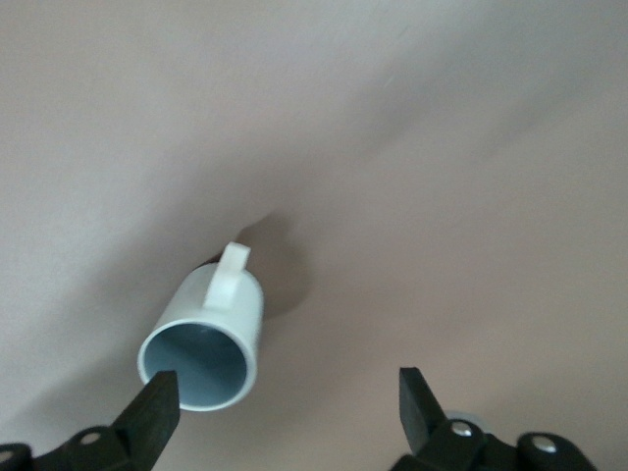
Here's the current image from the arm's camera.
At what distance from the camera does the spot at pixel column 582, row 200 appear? Roughly 0.331 m from the viewpoint.
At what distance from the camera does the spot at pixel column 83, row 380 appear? Roughly 0.384 m from the viewpoint.
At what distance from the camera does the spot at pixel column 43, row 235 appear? Roughly 0.327 m from the viewpoint.
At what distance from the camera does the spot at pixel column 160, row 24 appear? Roughly 0.272 m from the viewpoint.
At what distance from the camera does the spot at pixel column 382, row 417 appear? Roughly 0.421 m from the viewpoint.
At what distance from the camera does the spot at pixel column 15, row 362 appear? Roughly 0.373 m from the viewpoint.
